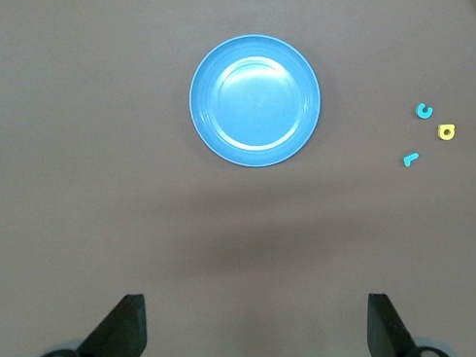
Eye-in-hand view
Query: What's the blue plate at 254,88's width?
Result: 0.198 metres
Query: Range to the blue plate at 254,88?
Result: 0.584 metres
